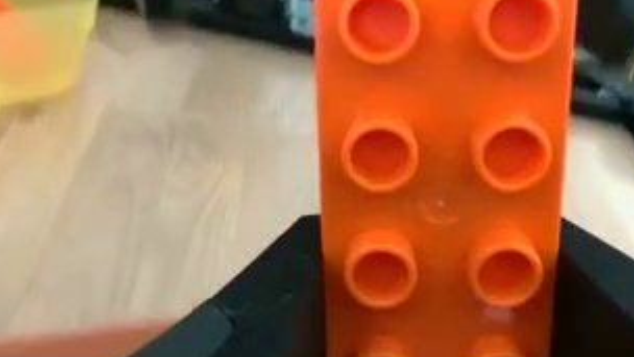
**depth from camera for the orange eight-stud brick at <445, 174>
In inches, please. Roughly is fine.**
Its depth is about 3 inches.

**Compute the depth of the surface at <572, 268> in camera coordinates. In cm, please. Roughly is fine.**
8 centimeters or so.

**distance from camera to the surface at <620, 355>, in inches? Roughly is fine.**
Its depth is about 3 inches.

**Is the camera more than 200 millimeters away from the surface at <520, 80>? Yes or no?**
No

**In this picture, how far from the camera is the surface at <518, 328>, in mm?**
Roughly 92 millimeters.

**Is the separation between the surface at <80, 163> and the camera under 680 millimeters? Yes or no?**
Yes

